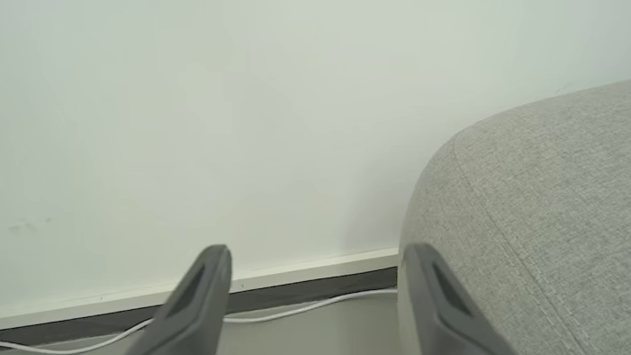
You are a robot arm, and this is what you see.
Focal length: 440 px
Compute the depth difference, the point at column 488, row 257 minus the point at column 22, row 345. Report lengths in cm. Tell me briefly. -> Close to -34.6 centimetres.
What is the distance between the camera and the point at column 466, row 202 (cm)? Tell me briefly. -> Estimated at 26.3 centimetres.
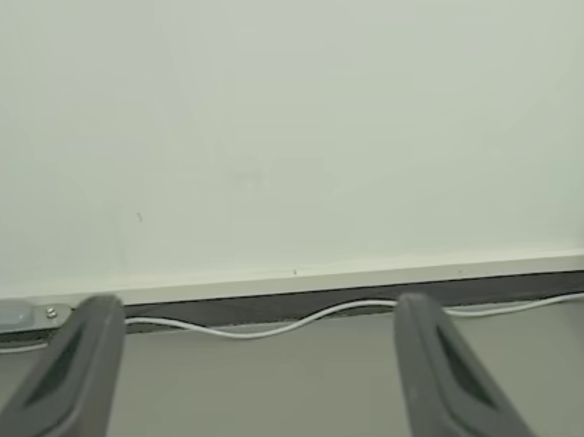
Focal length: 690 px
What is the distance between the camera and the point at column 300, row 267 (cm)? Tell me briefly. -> Estimated at 75.3 centimetres.
